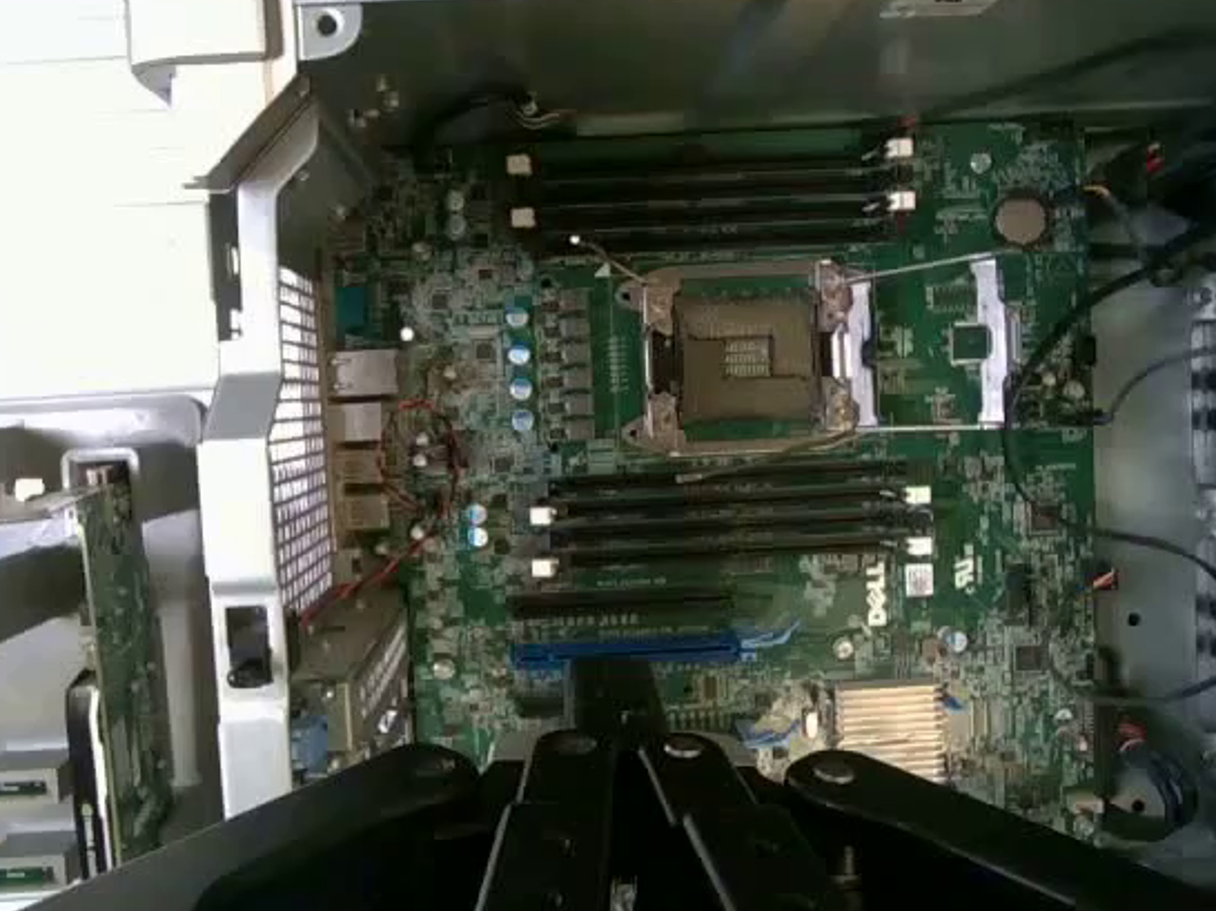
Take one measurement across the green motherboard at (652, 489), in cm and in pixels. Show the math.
Physical span: about 30.8 cm
Edge pixels: (346, 499), (1092, 477)
Span in the image = sqrt((1092 - 346)^2 + (499 - 477)^2) = 746 px
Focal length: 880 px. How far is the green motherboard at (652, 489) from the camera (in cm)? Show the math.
Distance from the camera = focal length * physical span / span in the image = 880 * 30.8 / 746 = 36.3 cm
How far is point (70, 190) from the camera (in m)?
0.367
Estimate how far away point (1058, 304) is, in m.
0.362
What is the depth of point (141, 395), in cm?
37.2
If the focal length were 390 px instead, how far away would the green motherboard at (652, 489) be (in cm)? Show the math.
Distance from the camera = focal length * physical span / span in the image = 390 * 30.8 / 746 = 16.1 cm
